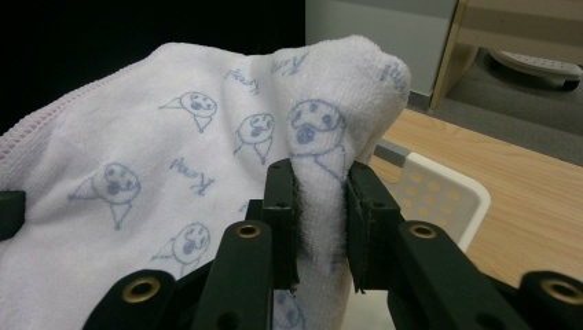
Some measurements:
1. Is the surface at (486,112) further back in the scene than the surface at (334,99)? (yes/no)
Yes.
2. How far apart are the surface at (334,99) and the surface at (486,112) in real space, point to point?
60.0 inches.
3. how far away is the surface at (549,250) from the camera in this shot
10.2 inches.
4. Tell me the distance between the surface at (549,250) and the surface at (418,87).
48.4 inches.
5. What's the distance to the surface at (418,87) from the camera position?
53.4 inches.
